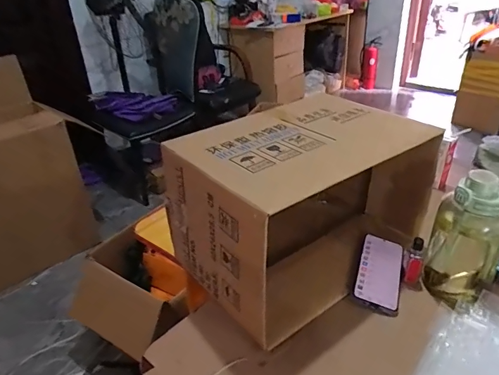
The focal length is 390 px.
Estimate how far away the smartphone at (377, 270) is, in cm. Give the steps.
Edge pixels: (390, 241), (374, 311)
Real span across the view ≈ 12.7 cm
Apparent span = √((390 − 374)² + (311 − 241)²) = 72 px
Distance from the camera = focal length × real span / apparent span = 390 × 12.7 / 72 = 68.8 cm
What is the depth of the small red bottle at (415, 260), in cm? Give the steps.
Edge pixels: (415, 237), (412, 284)
Real span across the view ≈ 8.3 cm
Apparent span = √((415 − 412)² + (284 − 237)²) = 47 px
Distance from the camera = focal length × real span / apparent span = 390 × 8.3 / 47 = 68.9 cm
